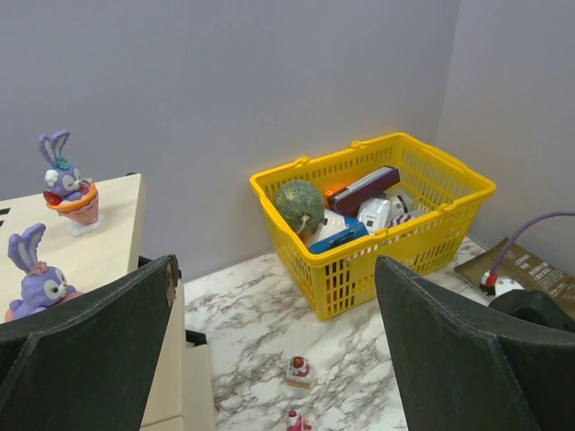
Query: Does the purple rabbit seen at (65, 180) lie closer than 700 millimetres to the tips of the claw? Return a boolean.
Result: true
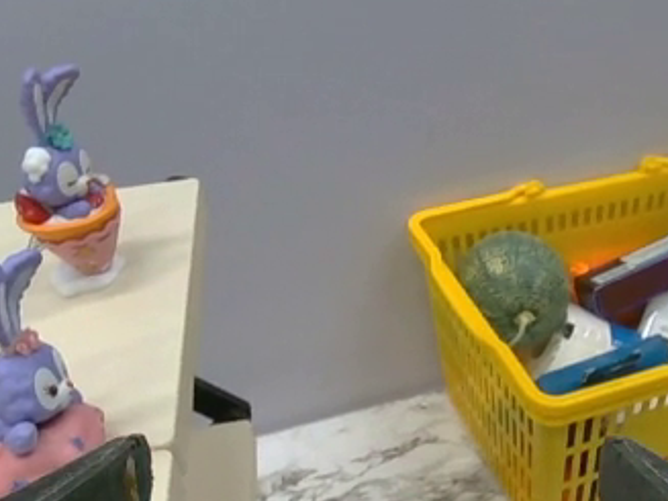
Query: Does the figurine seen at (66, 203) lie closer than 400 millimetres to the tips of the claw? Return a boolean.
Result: true
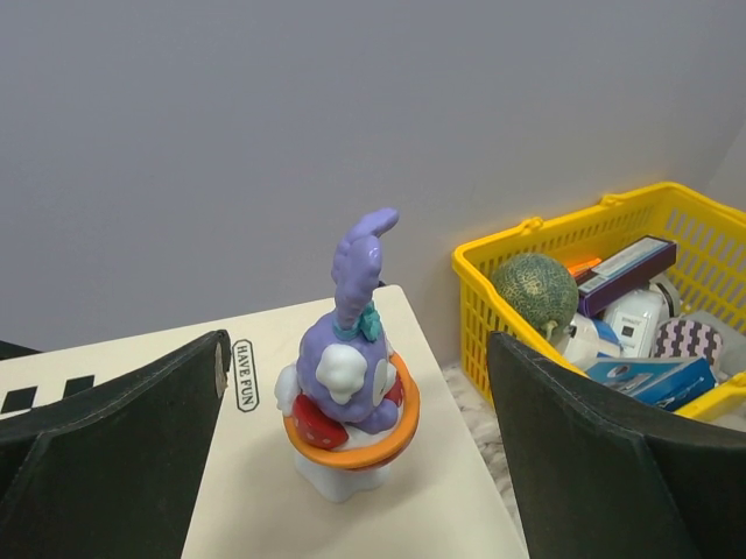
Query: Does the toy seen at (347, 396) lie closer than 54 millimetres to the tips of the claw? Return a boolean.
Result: true
